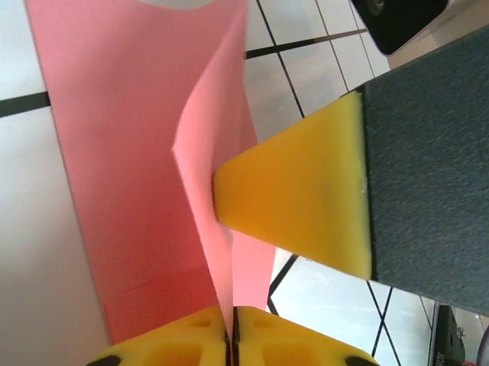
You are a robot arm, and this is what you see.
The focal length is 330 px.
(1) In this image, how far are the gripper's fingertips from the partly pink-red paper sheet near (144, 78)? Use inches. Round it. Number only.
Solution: 3
